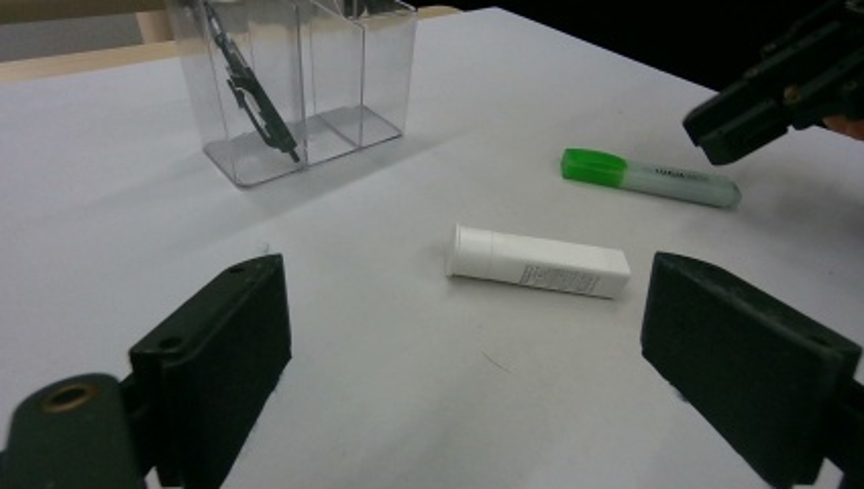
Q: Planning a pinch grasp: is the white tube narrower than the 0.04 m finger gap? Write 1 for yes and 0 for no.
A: 1
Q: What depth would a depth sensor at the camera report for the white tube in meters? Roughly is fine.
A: Depth: 0.21 m.
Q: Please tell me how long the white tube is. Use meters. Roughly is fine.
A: It's about 0.09 m long.
